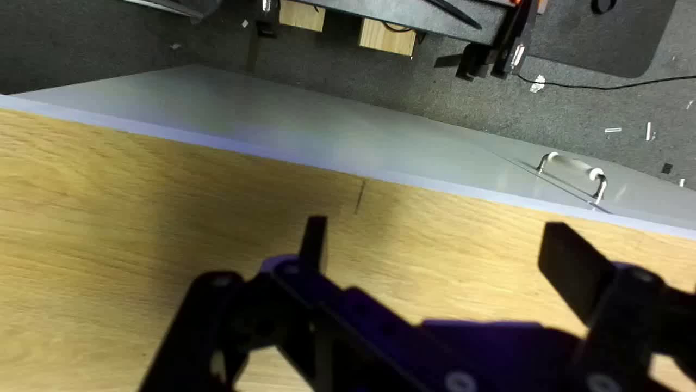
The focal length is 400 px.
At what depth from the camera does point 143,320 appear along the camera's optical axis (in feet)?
0.96

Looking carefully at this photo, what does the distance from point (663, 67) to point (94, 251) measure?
1449mm

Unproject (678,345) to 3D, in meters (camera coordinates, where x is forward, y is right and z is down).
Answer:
(0.113, 0.093, 0.042)

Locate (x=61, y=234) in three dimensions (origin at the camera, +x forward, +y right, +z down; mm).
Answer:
(263, -191, 24)

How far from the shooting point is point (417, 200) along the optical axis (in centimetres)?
29.0

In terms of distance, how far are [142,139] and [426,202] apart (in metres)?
0.20

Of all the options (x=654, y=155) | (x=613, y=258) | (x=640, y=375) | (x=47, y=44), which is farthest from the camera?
(x=654, y=155)

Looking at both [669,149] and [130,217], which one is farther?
[669,149]

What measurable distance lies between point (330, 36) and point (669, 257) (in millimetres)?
893

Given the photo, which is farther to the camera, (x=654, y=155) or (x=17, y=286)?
(x=654, y=155)

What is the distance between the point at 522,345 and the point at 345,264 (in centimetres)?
21.5

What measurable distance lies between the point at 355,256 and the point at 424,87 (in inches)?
35.32

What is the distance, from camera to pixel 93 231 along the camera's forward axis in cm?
26.5

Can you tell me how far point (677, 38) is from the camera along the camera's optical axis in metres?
1.13

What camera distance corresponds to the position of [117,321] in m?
0.29

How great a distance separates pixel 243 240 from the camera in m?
0.28

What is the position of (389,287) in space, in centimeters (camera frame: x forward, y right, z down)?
(31.1, 3.0, 7.0)

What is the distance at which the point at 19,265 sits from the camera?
266 mm

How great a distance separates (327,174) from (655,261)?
29.1 cm

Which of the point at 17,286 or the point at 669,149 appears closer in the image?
the point at 17,286

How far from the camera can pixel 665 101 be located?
120.4 cm

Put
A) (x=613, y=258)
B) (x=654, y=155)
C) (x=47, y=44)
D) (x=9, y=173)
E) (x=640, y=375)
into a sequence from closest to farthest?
(x=640, y=375), (x=9, y=173), (x=613, y=258), (x=47, y=44), (x=654, y=155)

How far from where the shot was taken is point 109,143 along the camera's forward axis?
0.25 meters
